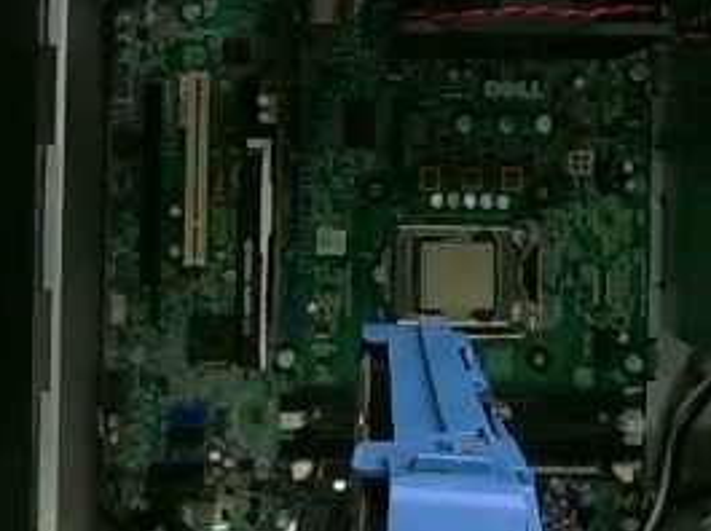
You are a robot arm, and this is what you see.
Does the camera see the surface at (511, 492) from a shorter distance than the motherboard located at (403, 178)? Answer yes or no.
Yes
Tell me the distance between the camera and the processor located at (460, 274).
18.8 in
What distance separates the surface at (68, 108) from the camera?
13.1 in
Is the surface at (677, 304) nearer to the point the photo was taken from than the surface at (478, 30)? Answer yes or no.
No
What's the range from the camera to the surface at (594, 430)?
19.0 in
